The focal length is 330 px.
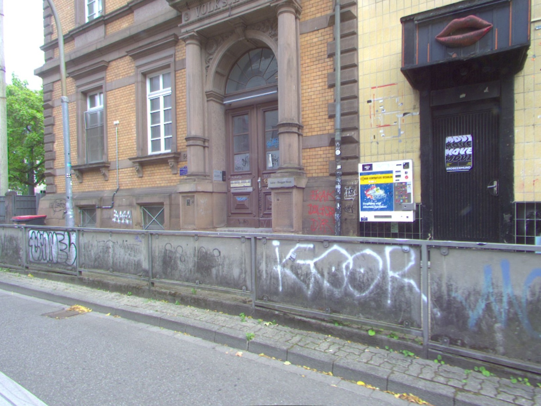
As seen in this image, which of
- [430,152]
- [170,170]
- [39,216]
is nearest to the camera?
[430,152]

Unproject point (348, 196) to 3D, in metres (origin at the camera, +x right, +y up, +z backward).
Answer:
(1.52, 0.12, -6.37)

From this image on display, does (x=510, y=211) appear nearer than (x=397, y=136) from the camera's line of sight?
Yes

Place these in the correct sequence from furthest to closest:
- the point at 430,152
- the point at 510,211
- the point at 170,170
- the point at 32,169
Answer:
the point at 32,169 → the point at 170,170 → the point at 430,152 → the point at 510,211

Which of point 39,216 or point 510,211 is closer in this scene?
point 510,211

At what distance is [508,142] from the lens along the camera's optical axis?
17.0ft

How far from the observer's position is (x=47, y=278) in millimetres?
7010

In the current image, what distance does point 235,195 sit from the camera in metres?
8.71

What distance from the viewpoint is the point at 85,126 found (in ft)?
37.5

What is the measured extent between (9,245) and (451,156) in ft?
31.8

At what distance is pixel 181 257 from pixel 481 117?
5420 mm

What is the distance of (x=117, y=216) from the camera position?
1003 cm

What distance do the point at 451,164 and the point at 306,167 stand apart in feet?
9.08

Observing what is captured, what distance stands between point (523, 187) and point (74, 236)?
7.98 m

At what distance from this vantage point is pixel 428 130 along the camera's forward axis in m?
5.79

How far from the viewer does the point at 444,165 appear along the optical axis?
587cm

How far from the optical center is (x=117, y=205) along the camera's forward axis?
10079 mm

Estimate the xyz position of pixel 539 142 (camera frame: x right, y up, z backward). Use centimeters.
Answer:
(418, 91, -500)

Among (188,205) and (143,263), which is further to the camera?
(188,205)

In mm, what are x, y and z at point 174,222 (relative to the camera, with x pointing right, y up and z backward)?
(-2509, -498, -8797)

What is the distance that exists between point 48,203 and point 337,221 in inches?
429

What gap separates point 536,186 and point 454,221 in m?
1.29

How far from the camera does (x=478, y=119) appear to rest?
18.2 feet
